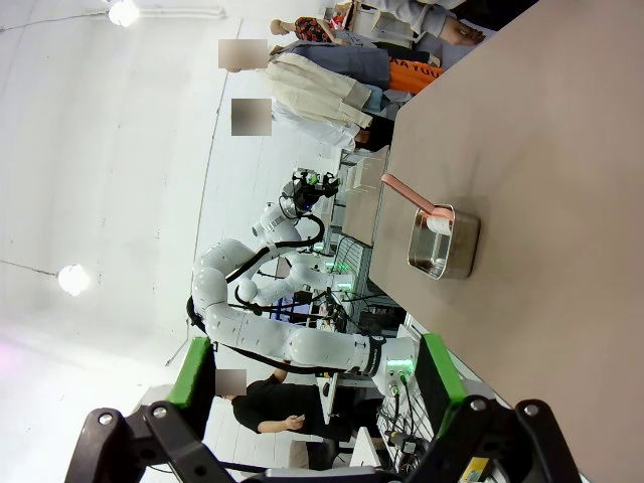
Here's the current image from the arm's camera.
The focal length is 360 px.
Input: Is the spot at pixel (x=171, y=193) more than 9 metres from where the picture was taken?
Output: nope
Input: depth check: the spot at pixel (x=395, y=105) beyond the spot at pixel (x=119, y=149)?
Output: nope
Input: Distance of the spot at pixel (x=540, y=394) from the lens? Round it. Reply in plain English.
Output: Close to 0.4 metres.
Input: Now determine: the spot at pixel (x=351, y=216) or the spot at pixel (x=249, y=182), which is farther from the camera? Reply in plain English.
Output: The spot at pixel (x=249, y=182) sits farther back.
Input: What's the distance from my viewpoint to the spot at pixel (x=529, y=243)? Round it. Reply in plain English.
Output: 0.4 metres, roughly.
Input: Distance of the spot at pixel (x=395, y=105) relative to the spot at pixel (x=249, y=182)? Round it. Reply in plain English.
Output: Close to 2.9 metres.
